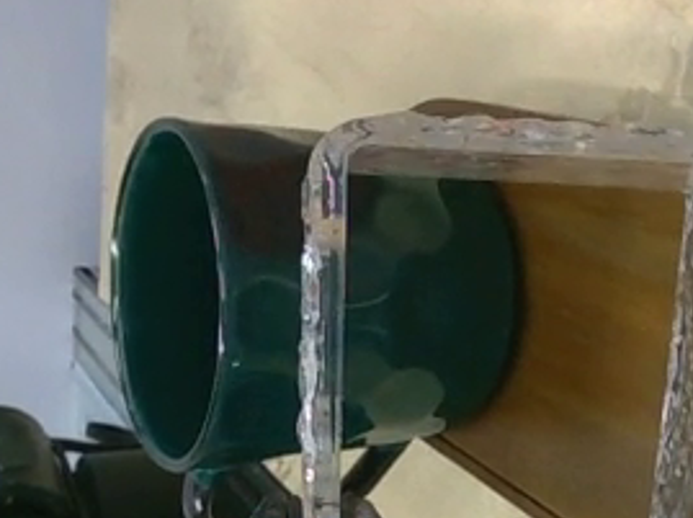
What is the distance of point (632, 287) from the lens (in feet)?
0.751

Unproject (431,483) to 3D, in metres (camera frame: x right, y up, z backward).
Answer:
(0.030, -0.079, -0.352)

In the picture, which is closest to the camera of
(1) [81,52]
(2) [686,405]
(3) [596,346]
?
(2) [686,405]

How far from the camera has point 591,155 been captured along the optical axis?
0.392ft

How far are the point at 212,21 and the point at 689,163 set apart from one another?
0.437 metres

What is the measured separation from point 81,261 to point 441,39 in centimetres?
49.7

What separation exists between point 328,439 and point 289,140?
14.0 centimetres

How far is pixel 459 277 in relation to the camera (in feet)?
0.831

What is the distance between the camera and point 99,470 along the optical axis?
49.9cm

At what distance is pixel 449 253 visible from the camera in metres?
0.252

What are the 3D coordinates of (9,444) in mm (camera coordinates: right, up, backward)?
(-160, -88, -471)

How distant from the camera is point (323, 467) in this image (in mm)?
122

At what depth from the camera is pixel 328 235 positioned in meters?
0.117

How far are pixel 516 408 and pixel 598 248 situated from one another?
51 mm

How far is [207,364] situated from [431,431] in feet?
0.226

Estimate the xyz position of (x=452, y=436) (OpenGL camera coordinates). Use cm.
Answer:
(3.1, -5.2, -29.2)

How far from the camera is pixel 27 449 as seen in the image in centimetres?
47.2

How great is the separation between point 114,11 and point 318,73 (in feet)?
1.009

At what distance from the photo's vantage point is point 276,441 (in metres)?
0.245

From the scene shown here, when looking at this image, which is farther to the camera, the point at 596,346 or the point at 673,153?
the point at 596,346

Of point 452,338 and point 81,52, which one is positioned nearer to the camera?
point 452,338

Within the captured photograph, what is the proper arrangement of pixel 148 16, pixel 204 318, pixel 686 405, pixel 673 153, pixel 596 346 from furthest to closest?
pixel 148 16, pixel 204 318, pixel 596 346, pixel 686 405, pixel 673 153

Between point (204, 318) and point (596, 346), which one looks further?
point (204, 318)
